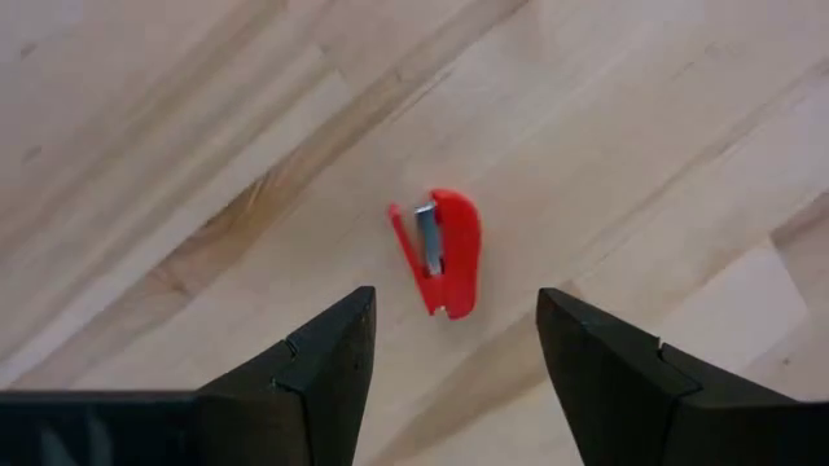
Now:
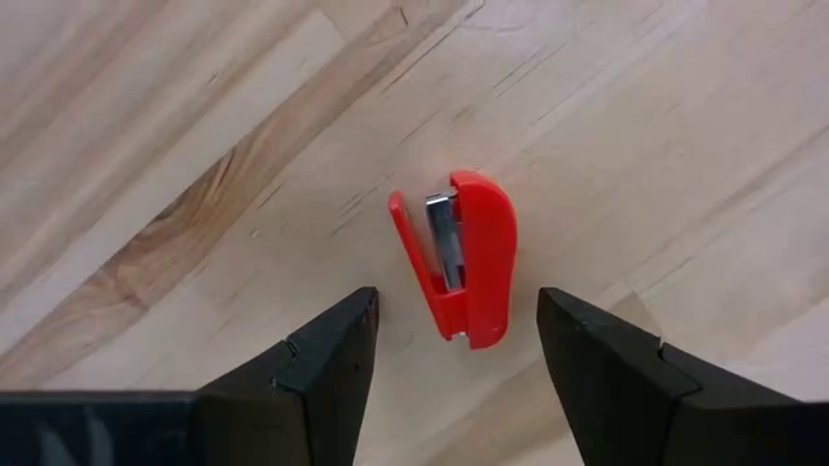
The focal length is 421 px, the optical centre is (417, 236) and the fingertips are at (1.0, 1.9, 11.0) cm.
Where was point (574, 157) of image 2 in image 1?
[526, 174]
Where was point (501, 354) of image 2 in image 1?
[474, 326]
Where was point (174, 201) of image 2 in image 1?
[219, 211]
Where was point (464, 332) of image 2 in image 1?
[444, 306]
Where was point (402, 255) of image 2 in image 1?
[397, 250]
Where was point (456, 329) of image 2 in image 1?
[438, 304]
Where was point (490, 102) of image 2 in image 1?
[463, 135]
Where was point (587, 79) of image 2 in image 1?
[535, 116]
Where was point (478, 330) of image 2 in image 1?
[455, 305]
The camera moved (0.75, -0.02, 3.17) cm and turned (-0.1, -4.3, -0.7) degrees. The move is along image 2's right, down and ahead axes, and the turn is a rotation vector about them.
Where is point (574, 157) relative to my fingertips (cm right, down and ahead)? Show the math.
Match in image 1: (526, 174)
Lens distortion: small, but there's too little parallax to triangulate reliably
Depth ~ 10.3 cm
Right of the camera = (x - centre x) * depth / focal length = (574 - 417) * 10.3 / 421 = 3.8 cm
Down from the camera = (y - centre y) * depth / focal length = (157 - 236) * 10.3 / 421 = -1.9 cm
From the fingertips = (right, down, depth) - fingertips = (3.8, -1.9, 10.3) - (1.0, 1.9, 11.0) = (2.8, -3.8, -0.7) cm
Would closing now pinch that exact spot? no
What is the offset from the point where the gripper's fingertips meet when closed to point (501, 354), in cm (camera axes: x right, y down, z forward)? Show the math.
Match in image 1: (474, 326)
Lens distortion: small
With the camera's turn undone = (474, 326) rotated by (0.1, 4.3, 0.7) degrees = (505, 327)
Disparity in y = 327 - 354 = -27 px
Pixels from centre = 327 - 236 = 91 px
Depth = (focal length * move down - pixels from centre * move ahead) / disparity = (421 * (-0.02) - 91 * 3.17) / (-27) = (-8.42 - 288.47) / (-27) = -296.89 / (-27) = 11.0 cm
Right of the camera = (x - centre x) * depth / focal length = (501 - 417) * 11.0 / 421 = 2.2 cm
Down from the camera = (y - centre y) * depth / focal length = (354 - 236) * 11.0 / 421 = 3.1 cm
From the fingertips = (right, down, depth) - fingertips = (2.2, 3.1, 11.0) - (1.0, 1.9, 11.0) = (1.2, 1.2, 0.0) cm
Would closing now pinch that exact spot? maybe
